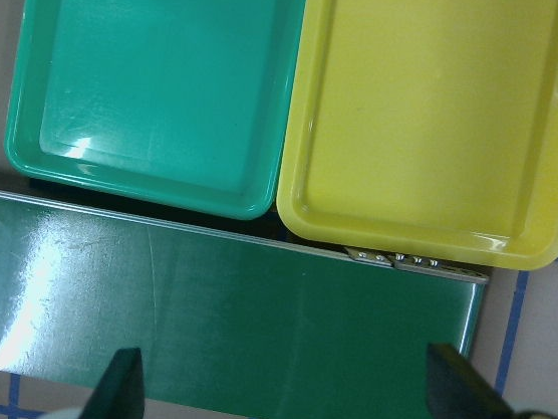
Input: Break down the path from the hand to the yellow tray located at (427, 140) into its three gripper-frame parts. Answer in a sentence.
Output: Head 15.5 centimeters right, 7.1 centimeters up and 28.6 centimeters forward.
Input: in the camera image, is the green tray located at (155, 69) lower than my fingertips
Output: No.
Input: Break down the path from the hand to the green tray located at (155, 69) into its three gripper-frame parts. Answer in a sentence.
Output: Head 9.9 centimeters left, 13.6 centimeters up and 29.3 centimeters forward.
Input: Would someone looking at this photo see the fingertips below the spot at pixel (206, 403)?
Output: No.
